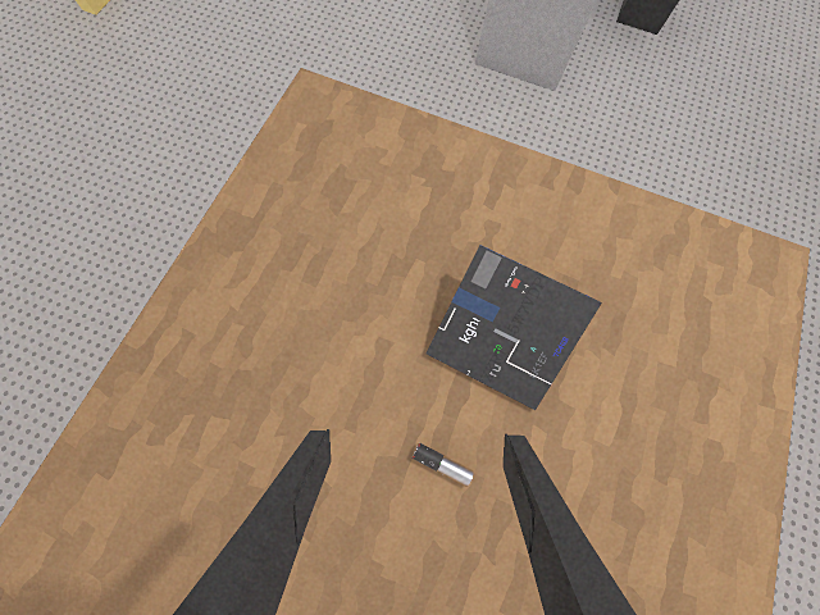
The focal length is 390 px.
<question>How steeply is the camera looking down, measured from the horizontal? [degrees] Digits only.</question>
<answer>72</answer>
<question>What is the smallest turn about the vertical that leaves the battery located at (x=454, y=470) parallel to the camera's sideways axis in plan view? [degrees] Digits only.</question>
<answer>26</answer>
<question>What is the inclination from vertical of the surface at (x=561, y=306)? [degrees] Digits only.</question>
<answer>57</answer>
